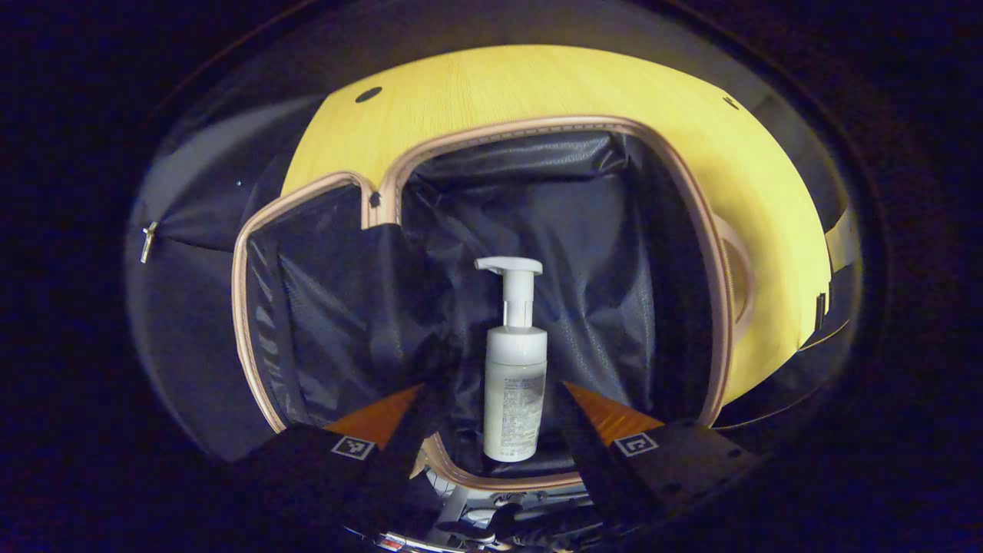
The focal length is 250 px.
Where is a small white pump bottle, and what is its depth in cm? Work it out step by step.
Position in the image: (517, 340)
Edges: (486, 359), (546, 357)
Apparent size = √((546 − 486)² + (359 − 357)²) = 60 px
Real size ≈ 4.0 cm
Depth = focal length × real size ÷ apparent size = 250 × 4.0 ÷ 60 = 16.7 cm
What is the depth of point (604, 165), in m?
0.190
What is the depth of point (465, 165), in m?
0.181
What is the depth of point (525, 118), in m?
0.150
